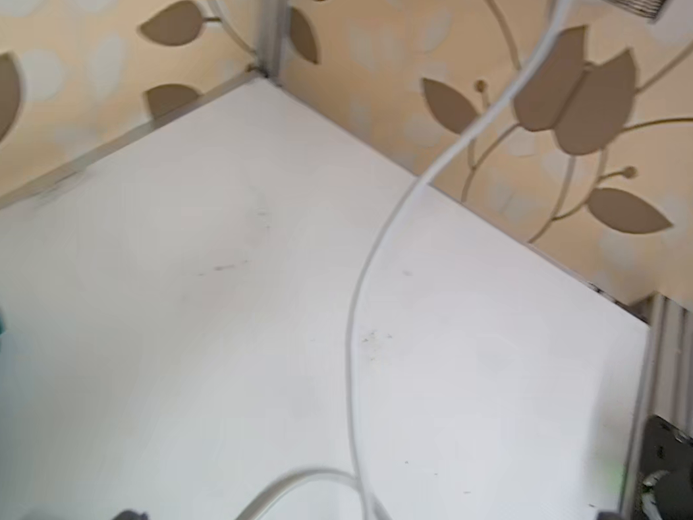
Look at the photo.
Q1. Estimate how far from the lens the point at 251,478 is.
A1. 380 mm

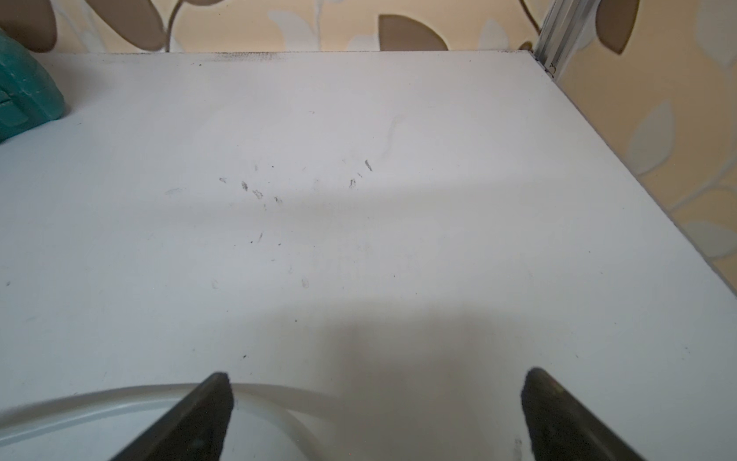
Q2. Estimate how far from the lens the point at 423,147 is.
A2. 269 mm

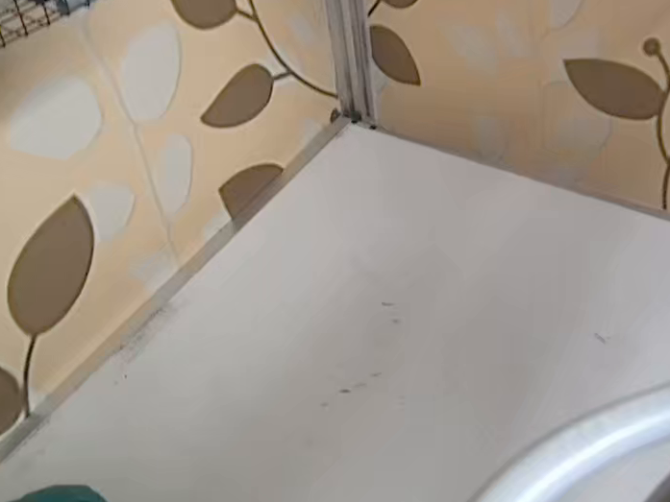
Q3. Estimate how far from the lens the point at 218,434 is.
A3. 534 mm

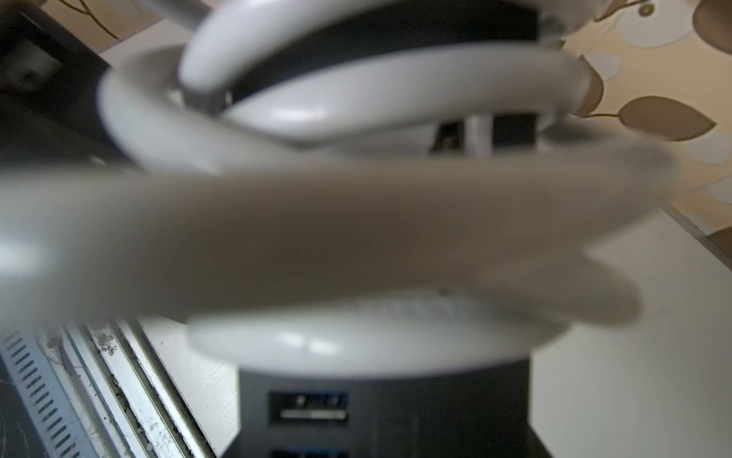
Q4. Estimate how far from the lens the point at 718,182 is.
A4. 455 mm

